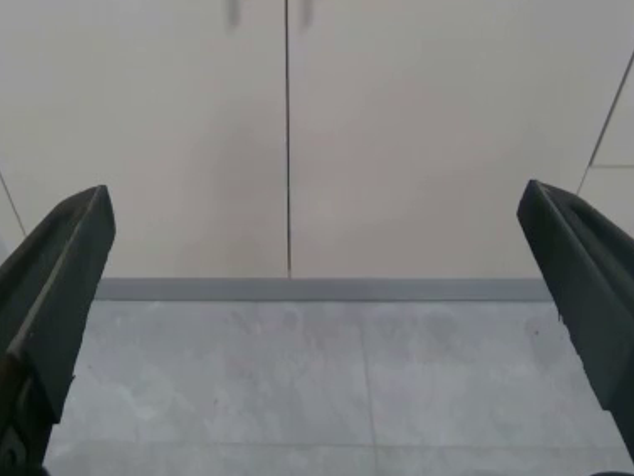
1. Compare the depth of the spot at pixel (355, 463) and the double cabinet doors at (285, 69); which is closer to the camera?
the double cabinet doors at (285, 69)
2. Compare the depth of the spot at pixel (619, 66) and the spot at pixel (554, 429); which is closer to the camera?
the spot at pixel (619, 66)
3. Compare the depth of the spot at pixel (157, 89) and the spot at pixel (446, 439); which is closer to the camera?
the spot at pixel (157, 89)
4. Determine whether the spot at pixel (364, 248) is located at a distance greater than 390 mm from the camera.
yes
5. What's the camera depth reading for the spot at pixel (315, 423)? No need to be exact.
~872 mm
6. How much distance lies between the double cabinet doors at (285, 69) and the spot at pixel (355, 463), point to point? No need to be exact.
~570 mm
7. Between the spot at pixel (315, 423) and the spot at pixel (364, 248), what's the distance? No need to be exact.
~287 mm
